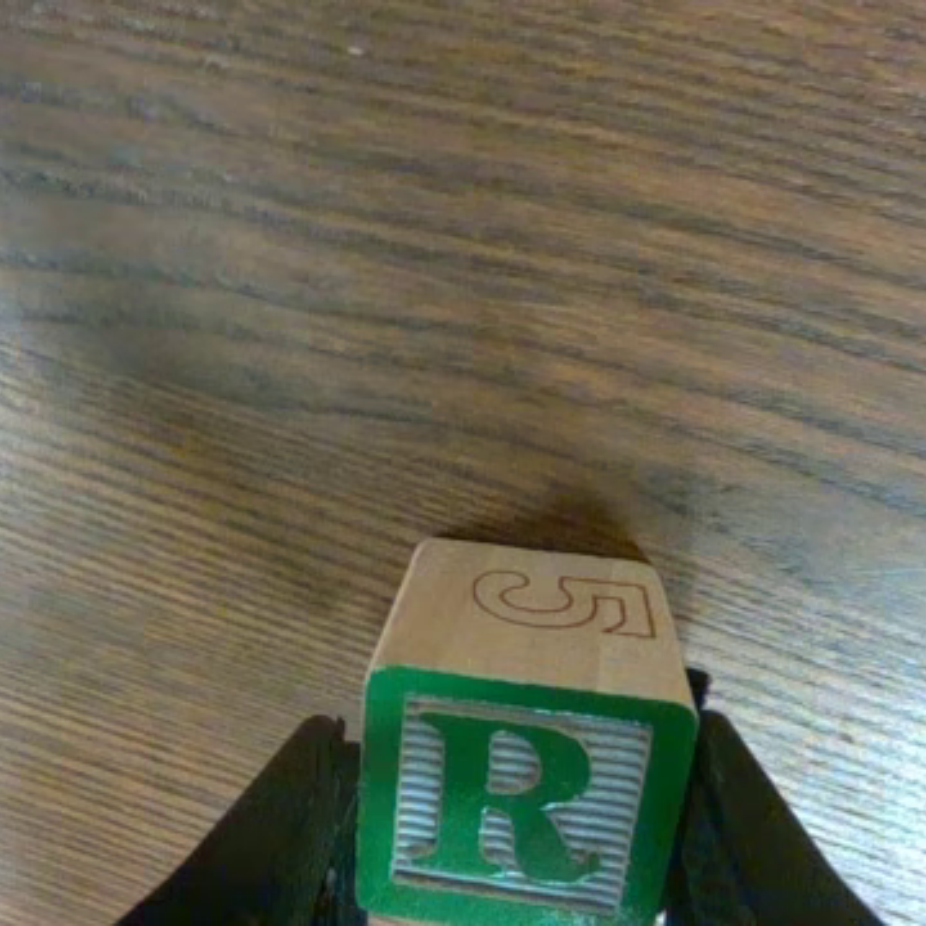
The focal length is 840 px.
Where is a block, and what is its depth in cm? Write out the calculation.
Pixel: (528, 721)
Opposite edges: (364, 722), (691, 760)
Span in pixels = sqrt((691 - 364)**2 + (760 - 722)**2) = 329 px
Real span ~ 3.1 cm
Depth = focal length * real span / span in pixels = 840 * 3.1 / 329 = 7.9 cm
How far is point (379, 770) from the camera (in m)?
0.080
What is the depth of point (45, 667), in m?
0.121
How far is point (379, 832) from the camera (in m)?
0.081
